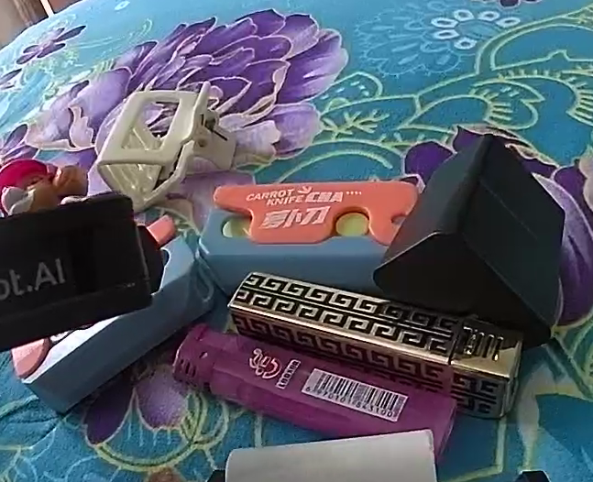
Find the distance between pixel x=265, y=42 and the camera. Round it. Use a full sentence. Relative to the camera, pixel x=265, y=42 sits at a depth of 31cm.
For pixel x=447, y=60 and pixel x=165, y=306, whose distance to the camera is larger? Use a full sentence. Of pixel x=447, y=60 and pixel x=165, y=306, the one with the larger depth is pixel x=447, y=60.
Find the distance between pixel x=469, y=74 and the camera. Round it. Use a full sentence. From the lens, pixel x=469, y=74 is about 24cm away.
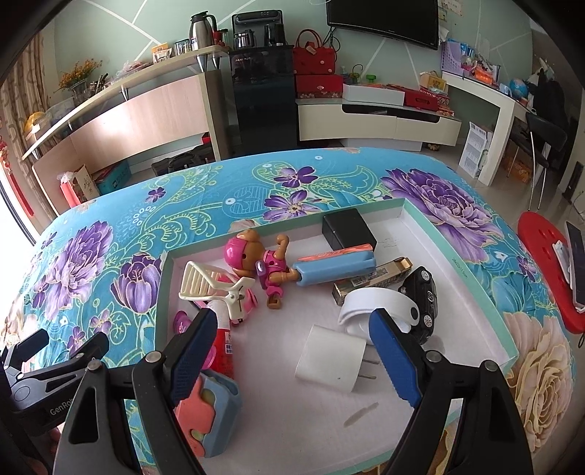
Find the distance between pixel x=124, y=179 and the camera. Round it. Use a full sentence. Relative to the camera, pixel x=124, y=179 sits at a depth of 131cm.
For pixel x=378, y=375 and pixel x=343, y=71, whose distance to the camera is larger? Use a full sentence. Of pixel x=378, y=375 and pixel x=343, y=71, the one with the larger depth is pixel x=343, y=71.
Find the distance between pixel x=106, y=200 and the camera. Round it. Use a full sentence. From the lens, pixel x=106, y=200 is about 36cm away.
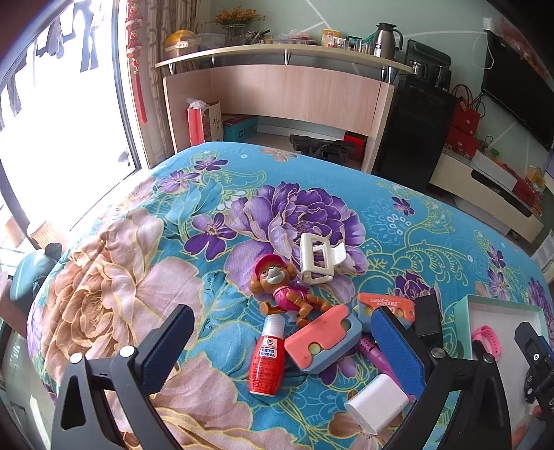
Find the distance between pixel x=402, y=171 and the camera. Round it. Use a full sentence. Relative to the camera, pixel x=402, y=171 sits at a depth of 108cm.
For pixel x=137, y=130 and pixel x=155, y=340, whose distance to the camera is larger? Use a full sentence. Of pixel x=137, y=130 and pixel x=155, y=340, the one with the larger depth is pixel x=137, y=130.
Find the distance between pixel x=166, y=105 and the camera. Round it. Use a full sentence. From the lens, pixel x=166, y=105 is about 100cm away.
